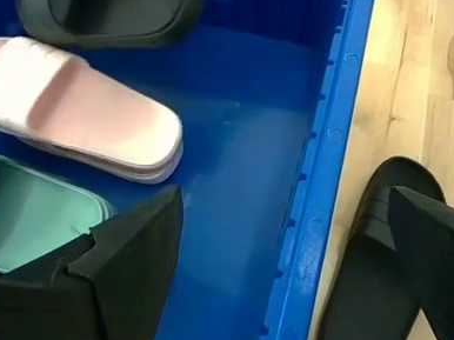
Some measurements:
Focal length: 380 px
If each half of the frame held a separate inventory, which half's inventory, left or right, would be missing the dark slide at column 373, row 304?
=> Left
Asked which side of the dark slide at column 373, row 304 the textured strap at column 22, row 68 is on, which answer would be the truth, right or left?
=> Left
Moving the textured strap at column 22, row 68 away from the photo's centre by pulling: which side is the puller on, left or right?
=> Left
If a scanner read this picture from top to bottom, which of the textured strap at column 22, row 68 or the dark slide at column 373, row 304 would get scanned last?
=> The dark slide
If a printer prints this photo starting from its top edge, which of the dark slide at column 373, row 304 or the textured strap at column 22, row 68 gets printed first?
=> The textured strap
